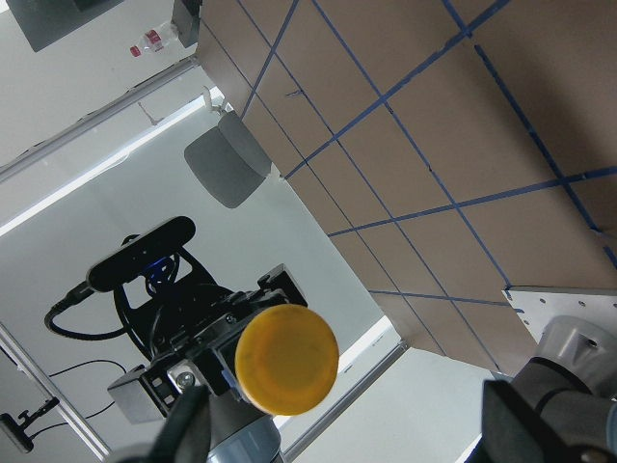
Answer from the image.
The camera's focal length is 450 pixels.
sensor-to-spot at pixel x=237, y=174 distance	227.8 cm.
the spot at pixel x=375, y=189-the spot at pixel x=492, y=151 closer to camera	The spot at pixel x=492, y=151.
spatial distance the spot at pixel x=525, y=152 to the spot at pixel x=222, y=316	52.3 cm.
